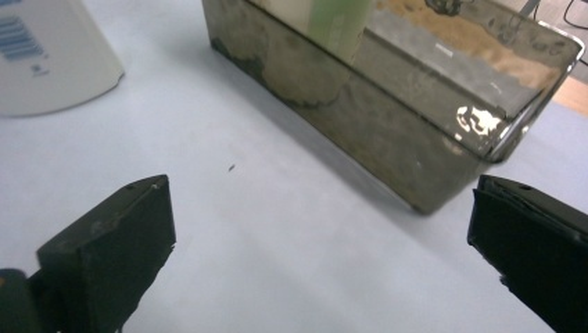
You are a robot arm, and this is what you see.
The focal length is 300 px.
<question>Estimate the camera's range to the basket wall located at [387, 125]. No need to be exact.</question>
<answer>about 188 mm</answer>
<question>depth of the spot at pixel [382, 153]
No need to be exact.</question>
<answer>about 208 mm</answer>
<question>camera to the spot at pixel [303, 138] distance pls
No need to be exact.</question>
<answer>about 247 mm</answer>
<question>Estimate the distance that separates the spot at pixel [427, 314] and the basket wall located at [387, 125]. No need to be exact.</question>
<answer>about 119 mm</answer>
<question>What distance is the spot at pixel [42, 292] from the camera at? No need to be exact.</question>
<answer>about 54 mm</answer>
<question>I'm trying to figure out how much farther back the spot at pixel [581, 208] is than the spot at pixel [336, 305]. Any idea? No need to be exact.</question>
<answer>about 48 mm</answer>
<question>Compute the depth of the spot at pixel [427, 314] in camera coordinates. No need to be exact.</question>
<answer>about 184 mm</answer>
